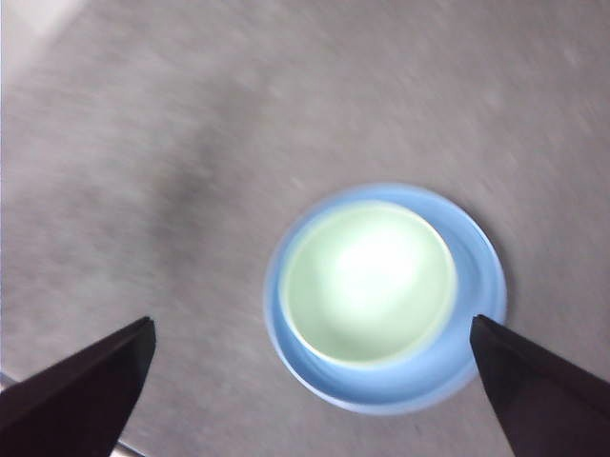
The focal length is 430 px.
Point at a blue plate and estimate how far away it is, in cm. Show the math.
Position in the image: (472, 249)
Opposite edges: (326, 401), (439, 195)
Span in pixels = √((439 − 326)² + (401 − 195)²) = 235 px
Real span ≈ 20.0 cm
Distance from the camera = focal length × real span / span in pixels = 430 × 20.0 / 235 = 36.6 cm
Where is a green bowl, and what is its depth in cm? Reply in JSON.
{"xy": [370, 283], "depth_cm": 39.8}
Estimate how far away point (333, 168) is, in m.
0.461
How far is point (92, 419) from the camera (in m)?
0.095
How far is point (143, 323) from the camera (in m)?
0.119
